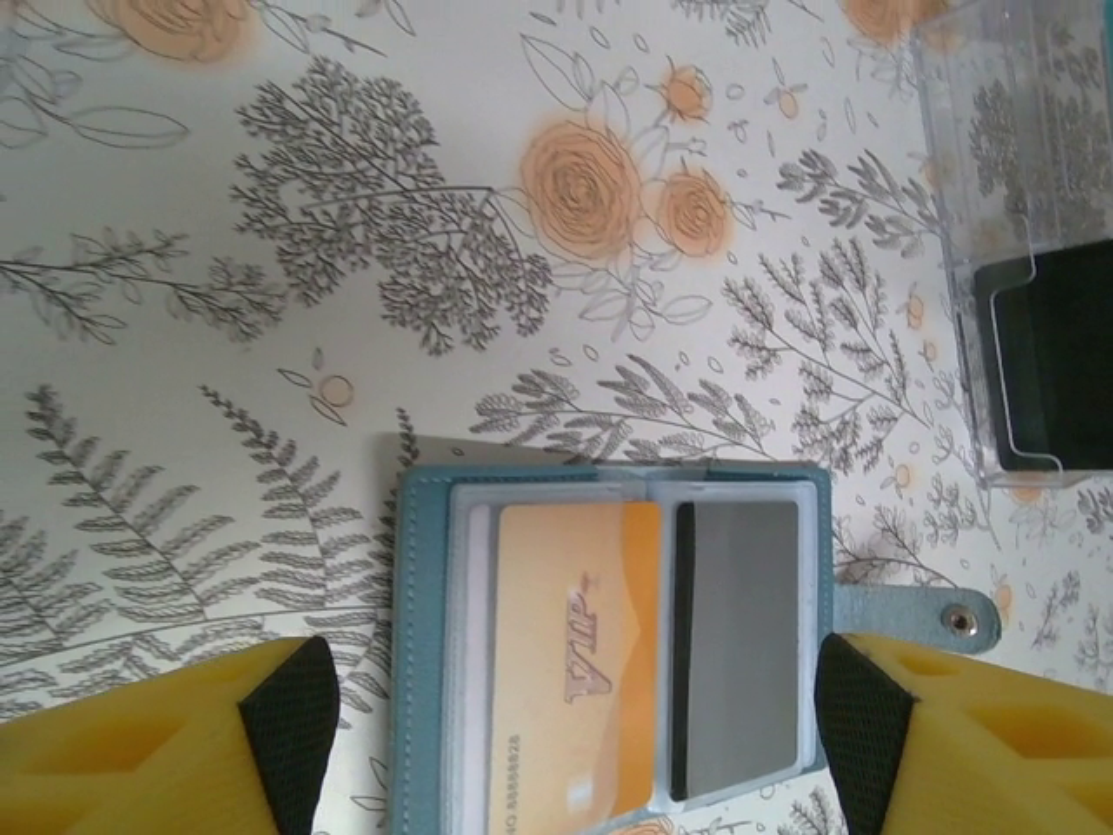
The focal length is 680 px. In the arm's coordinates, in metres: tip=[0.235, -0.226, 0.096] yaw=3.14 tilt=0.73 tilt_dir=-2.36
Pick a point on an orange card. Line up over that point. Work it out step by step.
Orange card: pixel (574, 661)
Spot straight below the gripper: (407, 584)
Offset right in the picture: about 0.044 m
Offset up in the picture: about -0.025 m
Picture right, in the arm's axes = (cos(yaw), sin(yaw)) = (cos(3.14), sin(3.14)) = (-1.000, 0.002)
Picture up, in the arm's axes = (-sin(yaw), cos(yaw)) = (-0.002, -1.000)
Move = offset right * picture right + offset up * picture up = 0.044 * (-1.000, 0.002) + (-0.025) * (-0.002, -1.000) = (-0.044, 0.025) m
Target = tip + move = (0.235, -0.226) + (-0.044, 0.025) = (0.191, -0.201) m
Length of the move = sqrt((-0.044)^2 + 0.025^2) = 0.051 m
Lined up already (within 0.02 m)? 0.051 >= 0.02, so no
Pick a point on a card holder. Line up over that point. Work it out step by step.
Card holder: pixel (425, 644)
Spot straight below the gripper: (407, 584)
Offset right in the picture: about 0.004 m
Offset up in the picture: about -0.014 m
Picture right, in the arm's axes = (cos(yaw), sin(yaw)) = (cos(3.14), sin(3.14)) = (-1.000, 0.002)
Picture up, in the arm's axes = (-sin(yaw), cos(yaw)) = (-0.002, -1.000)
Move = offset right * picture right + offset up * picture up = 0.004 * (-1.000, 0.002) + (-0.014) * (-0.002, -1.000) = (-0.004, 0.014) m
Target = tip + move = (0.235, -0.226) + (-0.004, 0.014) = (0.231, -0.212) m
Length of the move = sqrt((-0.004)^2 + 0.014^2) = 0.015 m
Lined up already (within 0.02 m)? 0.015 < 0.02, so yes
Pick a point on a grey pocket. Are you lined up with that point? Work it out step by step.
Grey pocket: pixel (745, 644)
Spot straight below the gripper: (407, 584)
Offset right in the picture: about 0.106 m
Offset up in the picture: about -0.031 m
Picture right, in the arm's axes = (cos(yaw), sin(yaw)) = (cos(3.14), sin(3.14)) = (-1.000, 0.002)
Picture up, in the arm's axes = (-sin(yaw), cos(yaw)) = (-0.002, -1.000)
Move = offset right * picture right + offset up * picture up = 0.106 * (-1.000, 0.002) + (-0.031) * (-0.002, -1.000) = (-0.106, 0.031) m
Target = tip + move = (0.235, -0.226) + (-0.106, 0.031) = (0.129, -0.195) m
Length of the move = sqrt((-0.106)^2 + 0.031^2) = 0.110 m
Lined up (within 0.02 m)? 0.110 >= 0.02, so no
